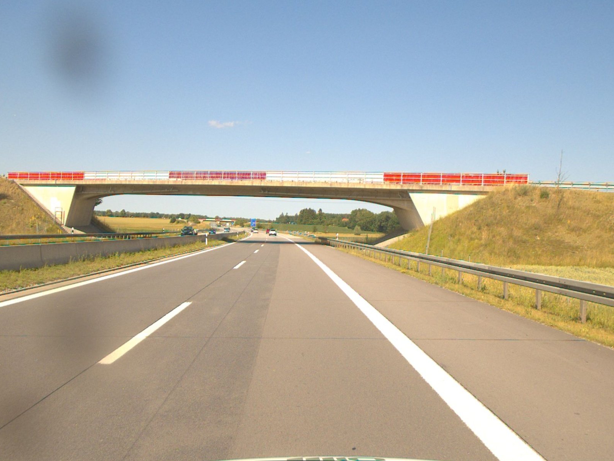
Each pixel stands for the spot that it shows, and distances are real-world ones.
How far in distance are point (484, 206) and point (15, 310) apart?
1766 inches

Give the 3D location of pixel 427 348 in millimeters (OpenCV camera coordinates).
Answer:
(1590, 1479, 8196)

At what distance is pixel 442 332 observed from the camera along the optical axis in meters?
9.49

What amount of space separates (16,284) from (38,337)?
8.01 m

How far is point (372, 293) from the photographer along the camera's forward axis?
15.4 m

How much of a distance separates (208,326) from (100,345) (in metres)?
2.09

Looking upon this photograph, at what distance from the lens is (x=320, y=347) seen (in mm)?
8199

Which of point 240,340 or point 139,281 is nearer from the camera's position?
point 240,340

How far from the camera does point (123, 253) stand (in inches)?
1182

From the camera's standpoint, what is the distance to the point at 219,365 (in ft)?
23.2

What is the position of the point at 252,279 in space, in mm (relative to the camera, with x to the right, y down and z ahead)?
(-1684, 1465, 19275)

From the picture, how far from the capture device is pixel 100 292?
15.0 metres

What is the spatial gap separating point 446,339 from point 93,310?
257 inches

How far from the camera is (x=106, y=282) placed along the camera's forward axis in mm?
17847

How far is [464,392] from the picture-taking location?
19.6ft

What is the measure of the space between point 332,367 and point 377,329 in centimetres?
287

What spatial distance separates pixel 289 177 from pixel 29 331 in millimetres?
57274

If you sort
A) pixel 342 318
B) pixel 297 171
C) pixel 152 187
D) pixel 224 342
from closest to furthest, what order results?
pixel 224 342 < pixel 342 318 < pixel 297 171 < pixel 152 187

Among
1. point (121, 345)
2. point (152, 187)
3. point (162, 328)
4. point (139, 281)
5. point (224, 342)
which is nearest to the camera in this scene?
point (121, 345)

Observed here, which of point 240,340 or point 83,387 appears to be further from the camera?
point 240,340

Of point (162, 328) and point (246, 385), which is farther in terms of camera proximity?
point (162, 328)

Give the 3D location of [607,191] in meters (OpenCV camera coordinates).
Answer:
(24.52, -3.03, 50.75)

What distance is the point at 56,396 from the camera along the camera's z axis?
5705 mm
